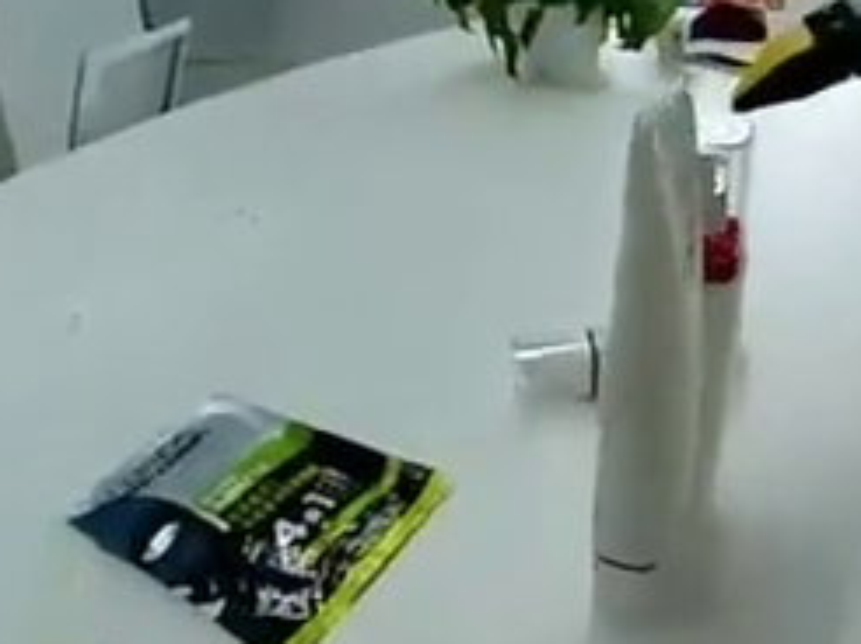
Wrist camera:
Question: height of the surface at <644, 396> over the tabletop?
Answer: Its height is 11 cm.

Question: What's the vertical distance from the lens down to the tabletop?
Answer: The camera is at 23 cm.

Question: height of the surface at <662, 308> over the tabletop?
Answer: Its height is 13 cm.

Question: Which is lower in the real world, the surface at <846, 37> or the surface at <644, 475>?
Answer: It's the surface at <644, 475>.

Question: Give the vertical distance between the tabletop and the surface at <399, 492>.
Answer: Its height is 0 cm.

